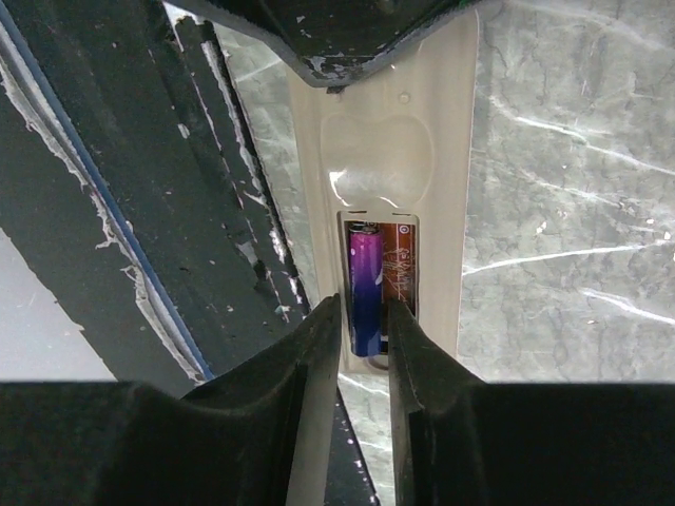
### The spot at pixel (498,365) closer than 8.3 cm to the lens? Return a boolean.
False

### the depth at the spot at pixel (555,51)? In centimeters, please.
Approx. 11.4 cm.

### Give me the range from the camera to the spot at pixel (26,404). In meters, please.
Approx. 0.035 m.

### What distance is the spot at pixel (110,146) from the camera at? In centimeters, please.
Approx. 16.4 cm.

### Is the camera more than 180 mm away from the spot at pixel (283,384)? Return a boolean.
False

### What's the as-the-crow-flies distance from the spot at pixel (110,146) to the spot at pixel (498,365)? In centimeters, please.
Approx. 16.8 cm.

